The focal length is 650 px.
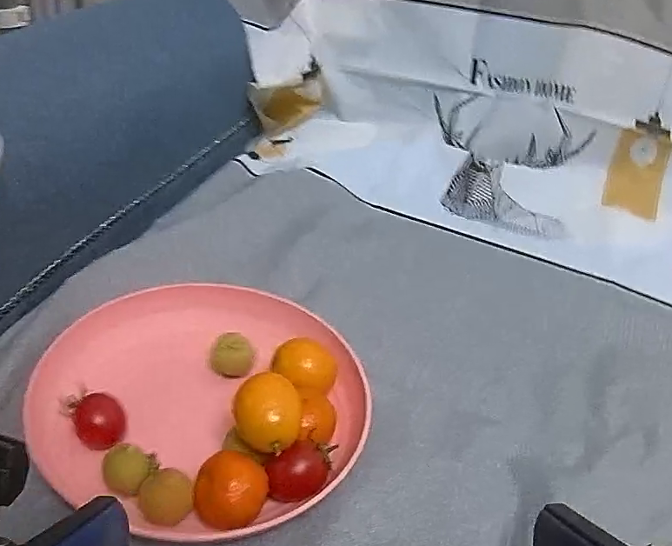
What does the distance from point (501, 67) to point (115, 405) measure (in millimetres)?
515

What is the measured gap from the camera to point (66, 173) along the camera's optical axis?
422 mm

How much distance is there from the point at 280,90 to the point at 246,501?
47.9 cm

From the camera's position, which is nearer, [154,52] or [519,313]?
[519,313]

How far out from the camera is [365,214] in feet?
1.885

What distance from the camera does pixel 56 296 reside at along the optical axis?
1.362 feet

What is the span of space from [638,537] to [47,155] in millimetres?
437

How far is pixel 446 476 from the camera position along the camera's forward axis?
34.8 centimetres

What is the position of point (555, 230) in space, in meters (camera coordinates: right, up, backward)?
(0.204, 0.042, -0.583)

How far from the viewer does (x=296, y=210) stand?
1.835 feet

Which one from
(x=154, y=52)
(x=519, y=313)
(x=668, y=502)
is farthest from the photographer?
(x=154, y=52)

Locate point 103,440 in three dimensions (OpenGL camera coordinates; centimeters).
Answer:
(-12.7, -8.9, -33.0)

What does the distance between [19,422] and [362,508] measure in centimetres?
19.8

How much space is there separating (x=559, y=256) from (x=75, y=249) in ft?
1.306

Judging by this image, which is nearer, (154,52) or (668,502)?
(668,502)

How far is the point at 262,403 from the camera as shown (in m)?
0.311

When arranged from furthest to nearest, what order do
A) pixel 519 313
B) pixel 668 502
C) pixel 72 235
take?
pixel 519 313 > pixel 72 235 > pixel 668 502

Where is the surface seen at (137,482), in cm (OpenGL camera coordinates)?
(-10.0, -10.4, -30.5)

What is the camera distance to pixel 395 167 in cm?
64.5

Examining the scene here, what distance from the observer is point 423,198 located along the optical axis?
1.989ft

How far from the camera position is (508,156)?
64.6cm

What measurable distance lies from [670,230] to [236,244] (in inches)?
16.51

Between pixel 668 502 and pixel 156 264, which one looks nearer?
pixel 668 502
